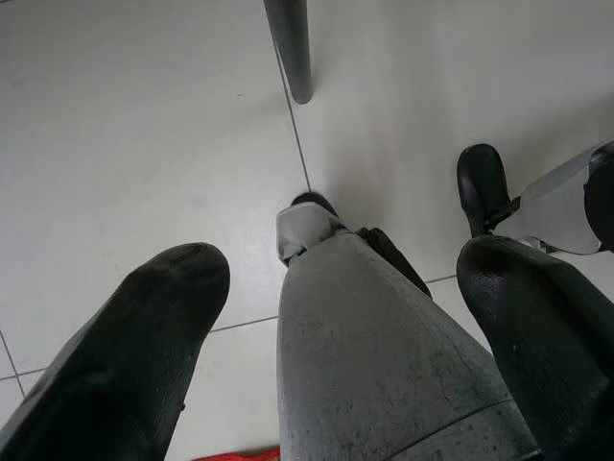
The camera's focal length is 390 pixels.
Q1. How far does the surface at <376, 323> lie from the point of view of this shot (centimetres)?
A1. 13.3 centimetres

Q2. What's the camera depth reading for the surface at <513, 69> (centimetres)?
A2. 57.8 centimetres

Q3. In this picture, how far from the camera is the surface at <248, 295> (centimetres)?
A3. 64.0 centimetres

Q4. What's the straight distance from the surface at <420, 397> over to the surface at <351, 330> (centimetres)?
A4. 3.8 centimetres

